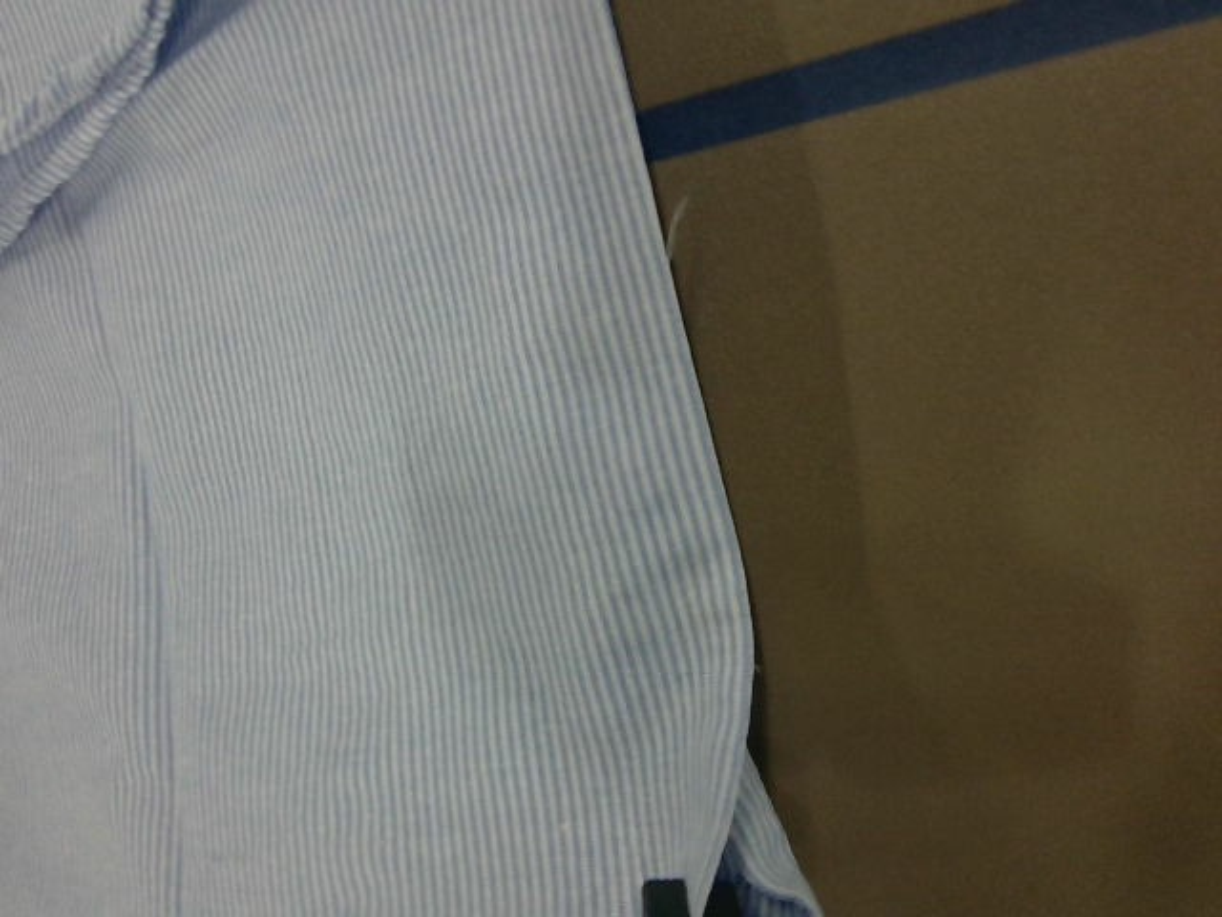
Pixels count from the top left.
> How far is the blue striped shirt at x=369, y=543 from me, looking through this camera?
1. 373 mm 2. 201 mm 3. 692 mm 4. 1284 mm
2
